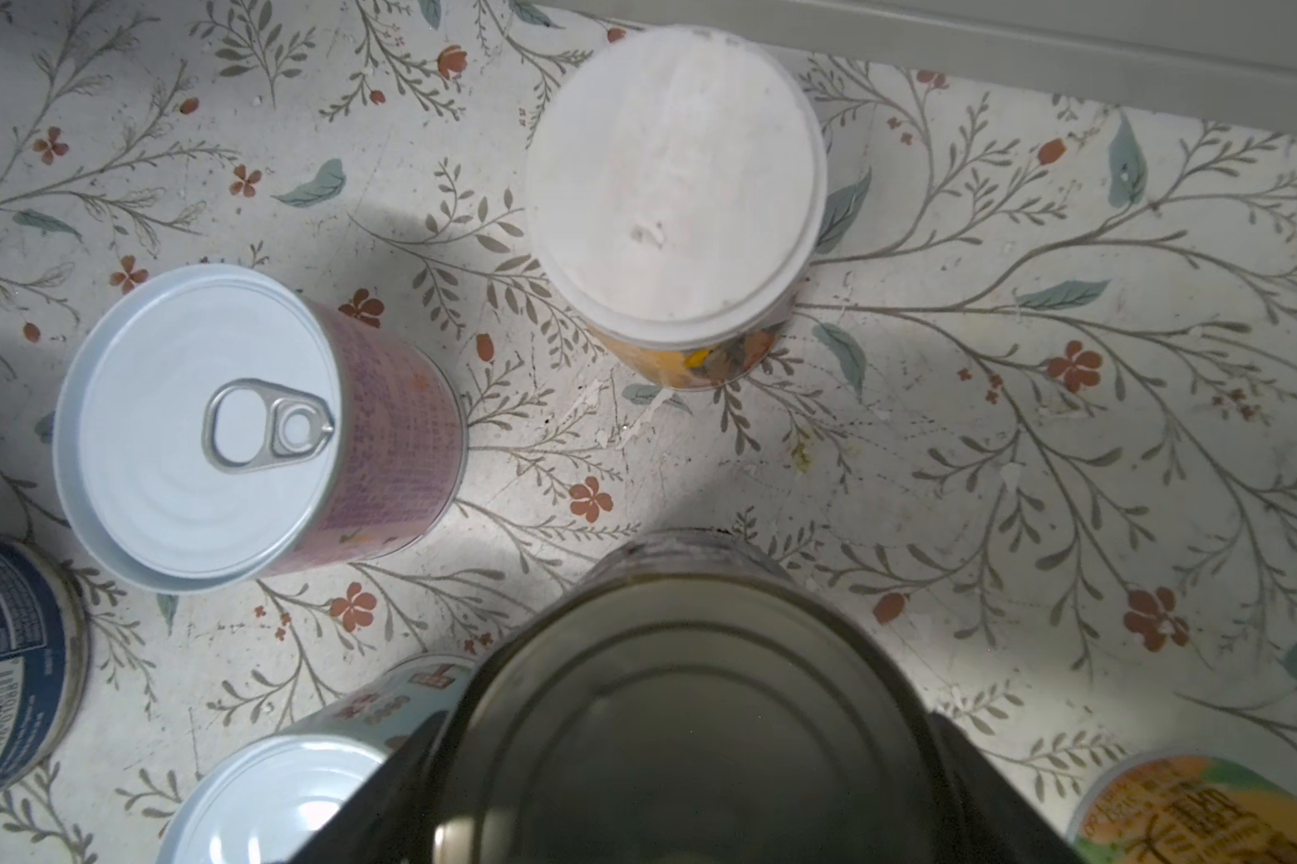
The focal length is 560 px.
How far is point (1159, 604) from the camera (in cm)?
17.1
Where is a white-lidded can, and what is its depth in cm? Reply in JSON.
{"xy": [273, 793], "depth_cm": 12.5}
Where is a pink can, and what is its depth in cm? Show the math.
Pixel: (262, 433)
Endpoints: (221, 265), (284, 572)
Apparent span = sqrt((284 - 221)**2 + (572 - 265)**2) = 313 px
Physical span ~ 7.2 cm
Depth = focal length * physical span / apparent span = 560 * 7.2 / 313 = 12.9 cm
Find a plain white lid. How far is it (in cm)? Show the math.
Pixel: (678, 149)
Endpoints: (676, 27), (676, 346)
Apparent span = 346 - 27 = 319 px
Physical span ~ 6.4 cm
Depth = focal length * physical span / apparent span = 560 * 6.4 / 319 = 11.2 cm
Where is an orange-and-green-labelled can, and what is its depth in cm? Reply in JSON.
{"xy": [1220, 856], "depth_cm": 13.0}
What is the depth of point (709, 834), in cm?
7.1
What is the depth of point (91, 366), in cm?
13.9
